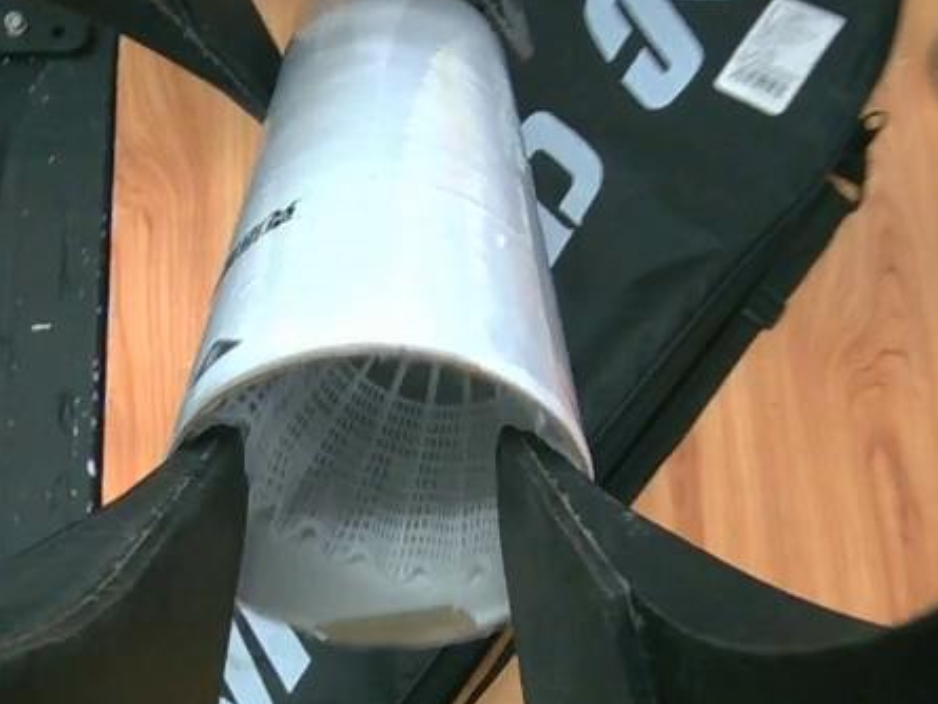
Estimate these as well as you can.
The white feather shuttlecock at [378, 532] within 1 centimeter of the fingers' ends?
no
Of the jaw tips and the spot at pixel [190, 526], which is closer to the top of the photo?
the jaw tips
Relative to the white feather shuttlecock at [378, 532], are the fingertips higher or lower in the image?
higher
